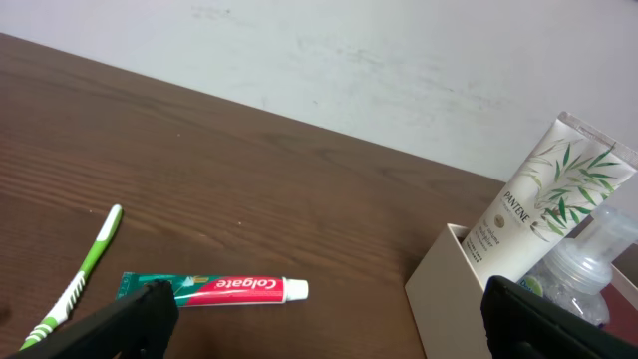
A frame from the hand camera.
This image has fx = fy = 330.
In a Cartesian frame with y pointing up over the image, would subtracting the y of the Pantene tube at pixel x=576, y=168 from the y of the bottle at pixel x=568, y=278 give a negative or positive number?
negative
Which side of the image centre is crowded by the Pantene tube, right or left?
right
